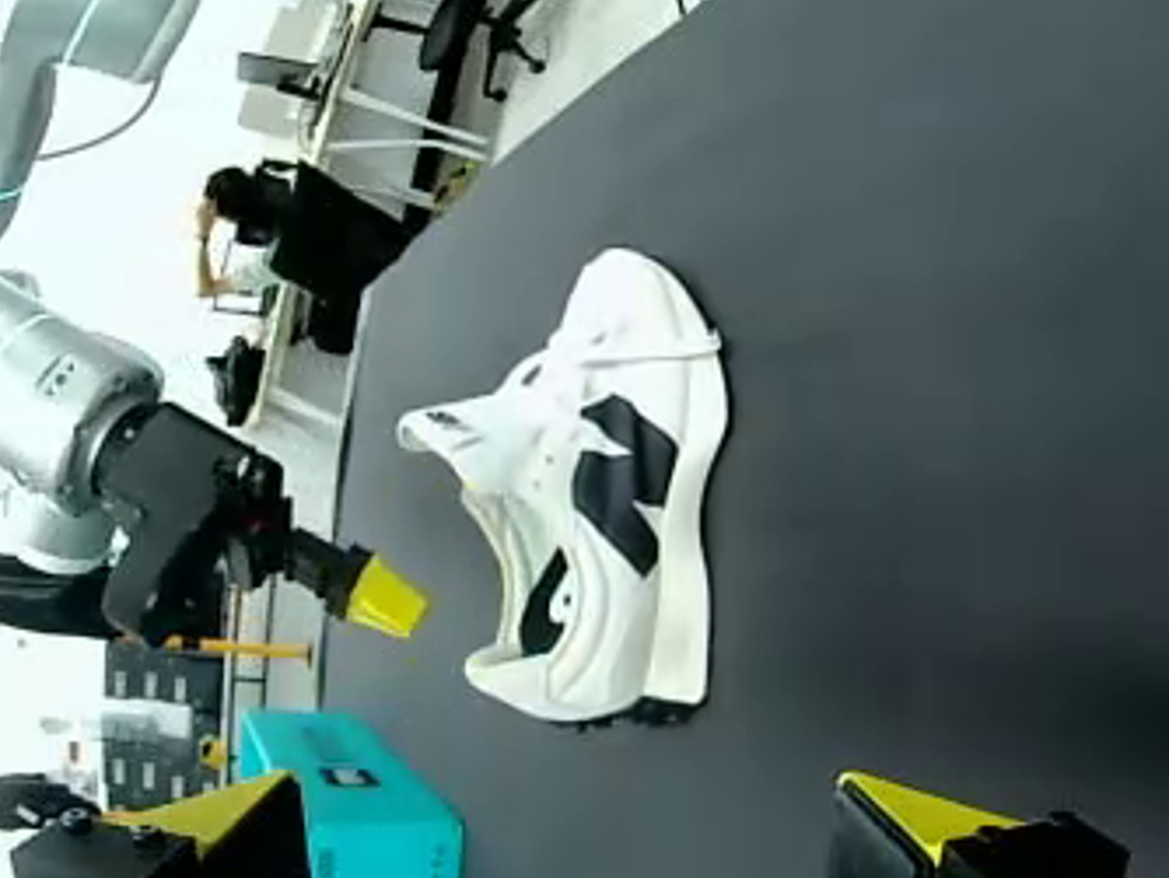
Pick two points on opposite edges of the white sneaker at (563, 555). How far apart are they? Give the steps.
True span ≈ 23.6 cm
Opposite edges: (563, 313), (563, 722)
Apparent span = 722 − 313 = 409 px
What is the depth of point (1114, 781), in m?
0.200
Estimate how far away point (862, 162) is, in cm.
34.1
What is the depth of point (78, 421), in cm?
31.4
